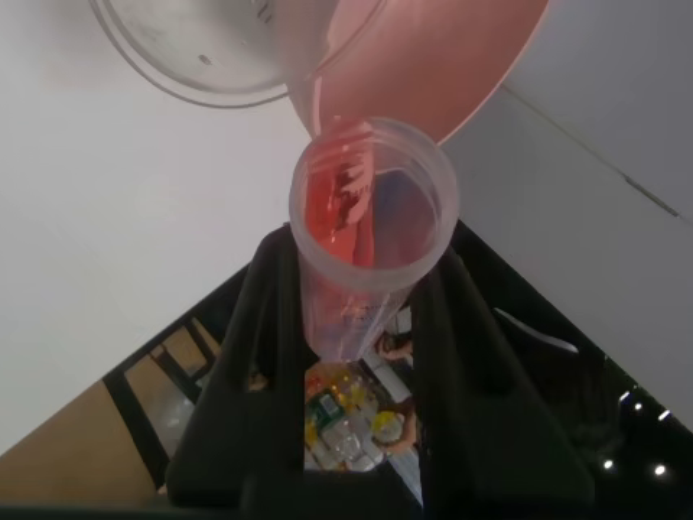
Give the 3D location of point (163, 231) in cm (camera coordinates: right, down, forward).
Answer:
(-11.6, -1.8, 29.1)

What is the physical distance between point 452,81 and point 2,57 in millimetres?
217

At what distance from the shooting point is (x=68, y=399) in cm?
35.5

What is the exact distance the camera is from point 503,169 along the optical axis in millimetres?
520

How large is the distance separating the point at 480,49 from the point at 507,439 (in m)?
0.242

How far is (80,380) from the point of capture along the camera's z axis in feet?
1.141

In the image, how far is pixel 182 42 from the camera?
8.17 inches

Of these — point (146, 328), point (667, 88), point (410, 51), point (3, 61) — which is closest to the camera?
point (3, 61)

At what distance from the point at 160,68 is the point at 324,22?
0.298 feet

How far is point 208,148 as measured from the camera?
264 mm

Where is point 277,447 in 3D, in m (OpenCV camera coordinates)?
(-0.011, 0.029, 0.073)

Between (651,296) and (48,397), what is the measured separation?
527mm

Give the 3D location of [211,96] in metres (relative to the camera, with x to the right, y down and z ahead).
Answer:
(-0.070, -0.085, 0.239)

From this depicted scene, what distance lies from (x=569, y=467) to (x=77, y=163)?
23.0 cm

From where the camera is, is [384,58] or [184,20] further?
[384,58]

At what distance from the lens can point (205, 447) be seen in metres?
0.072

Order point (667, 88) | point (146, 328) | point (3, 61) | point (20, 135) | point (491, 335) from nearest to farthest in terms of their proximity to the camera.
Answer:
point (491, 335) → point (3, 61) → point (20, 135) → point (667, 88) → point (146, 328)

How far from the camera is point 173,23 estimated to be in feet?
0.651

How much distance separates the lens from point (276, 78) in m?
0.260

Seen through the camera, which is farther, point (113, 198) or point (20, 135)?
point (113, 198)

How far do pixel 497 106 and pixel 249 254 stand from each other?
0.272 m

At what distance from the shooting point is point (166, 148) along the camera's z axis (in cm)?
24.4
